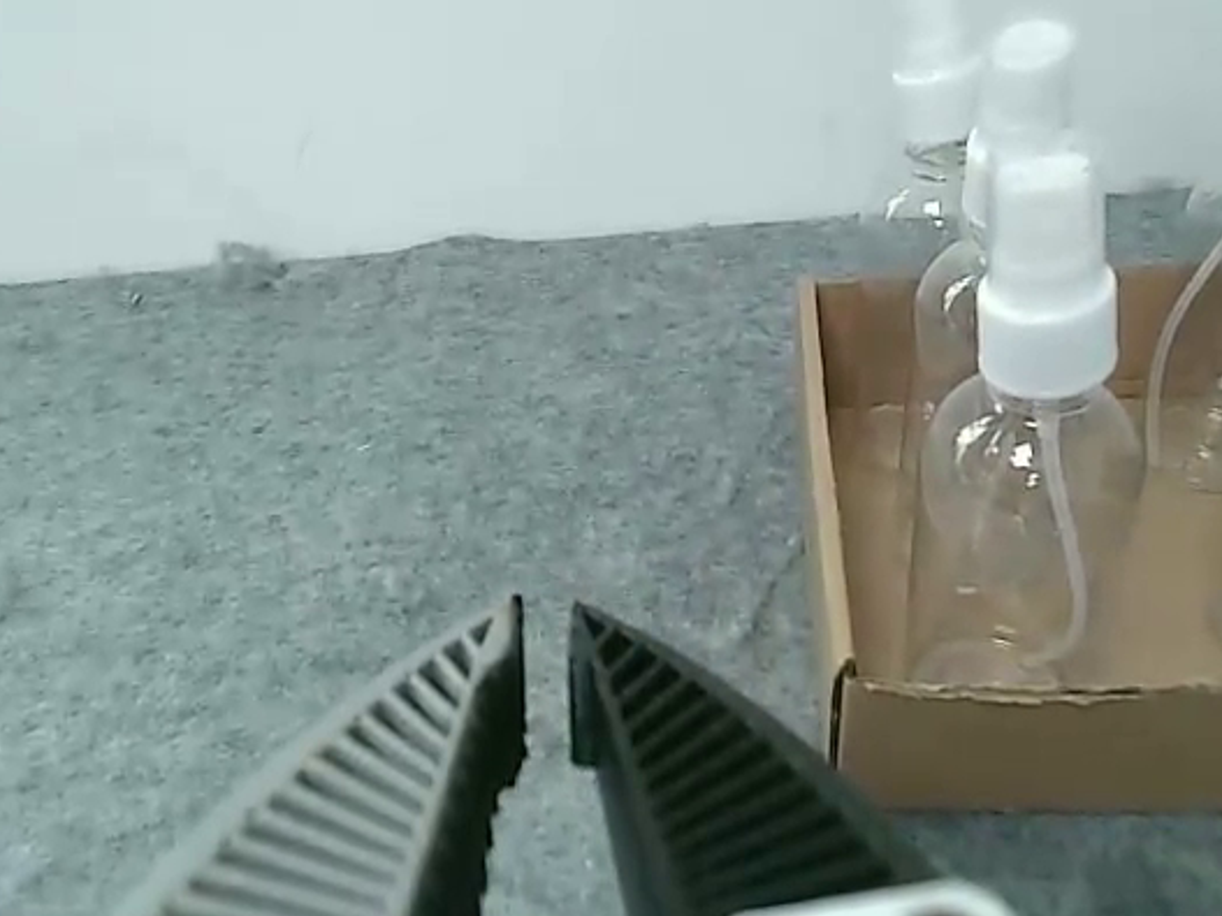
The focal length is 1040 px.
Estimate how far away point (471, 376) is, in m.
0.399
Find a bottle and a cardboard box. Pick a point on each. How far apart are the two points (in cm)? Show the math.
Bottle: at (1033, 453), depth ≈ 20.1 cm
Cardboard box: at (1176, 731), depth ≈ 21.3 cm
Difference in the image plane ≈ 6.6 cm
Depth difference = 21.3 - 20.1 = 1.2 cm
Distance = √(difference in the image plane² + depth difference²) = √(6.6² + 1.2²) = 6.7 cm
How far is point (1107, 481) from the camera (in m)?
0.210
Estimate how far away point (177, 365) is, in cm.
42.8
